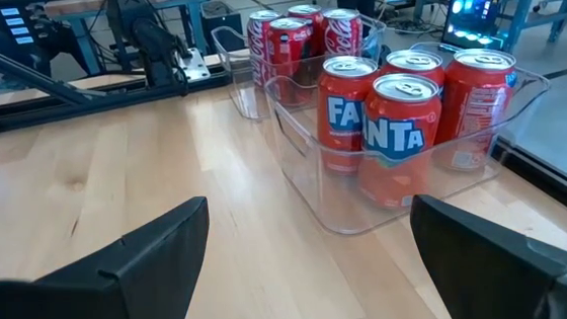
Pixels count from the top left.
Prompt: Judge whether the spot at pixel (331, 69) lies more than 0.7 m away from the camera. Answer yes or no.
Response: No

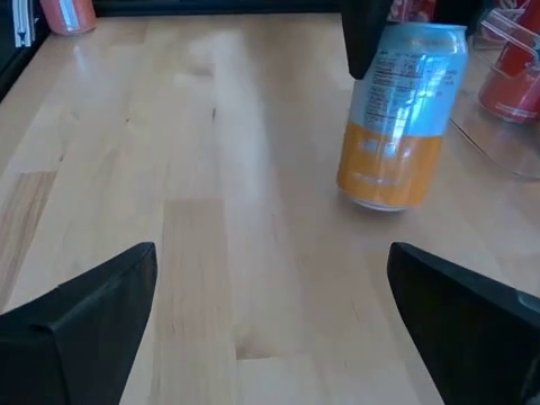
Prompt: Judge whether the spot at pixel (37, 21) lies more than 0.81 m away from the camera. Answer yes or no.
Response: No

